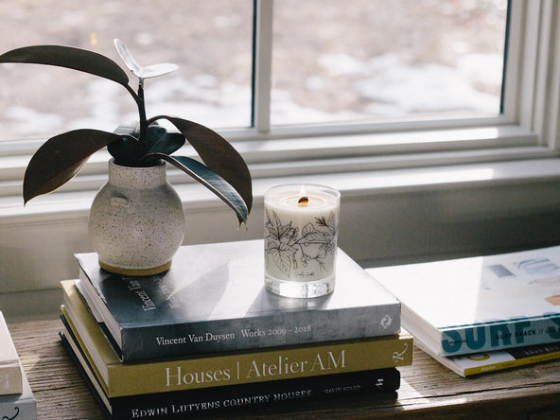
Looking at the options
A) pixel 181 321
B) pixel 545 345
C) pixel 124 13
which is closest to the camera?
pixel 181 321

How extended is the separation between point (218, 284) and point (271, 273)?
66 mm

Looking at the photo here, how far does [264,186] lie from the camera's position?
140 cm

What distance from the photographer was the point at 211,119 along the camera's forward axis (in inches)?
59.4

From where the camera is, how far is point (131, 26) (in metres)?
1.41

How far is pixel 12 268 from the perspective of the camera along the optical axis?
4.18 ft

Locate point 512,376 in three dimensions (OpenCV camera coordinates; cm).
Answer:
(28, 20, 111)

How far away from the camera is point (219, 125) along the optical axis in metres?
1.51

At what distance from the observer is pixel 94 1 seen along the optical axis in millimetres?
1379

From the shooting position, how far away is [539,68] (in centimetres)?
159

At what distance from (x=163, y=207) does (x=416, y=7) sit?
2.43 ft

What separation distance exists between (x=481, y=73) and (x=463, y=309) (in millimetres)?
639

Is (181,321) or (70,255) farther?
(70,255)

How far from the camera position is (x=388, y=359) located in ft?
3.41

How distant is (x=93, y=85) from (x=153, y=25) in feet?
0.45

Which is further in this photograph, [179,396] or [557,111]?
[557,111]

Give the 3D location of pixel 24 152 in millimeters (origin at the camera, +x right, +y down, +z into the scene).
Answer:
(-390, -87, 1371)

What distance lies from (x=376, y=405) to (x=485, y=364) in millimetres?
167

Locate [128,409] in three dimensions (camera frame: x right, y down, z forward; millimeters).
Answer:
(-159, 209, 950)

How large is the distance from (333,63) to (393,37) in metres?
0.12

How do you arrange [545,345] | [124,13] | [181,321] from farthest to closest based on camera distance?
[124,13] → [545,345] → [181,321]

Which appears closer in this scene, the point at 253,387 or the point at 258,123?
the point at 253,387

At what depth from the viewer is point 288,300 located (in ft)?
3.39
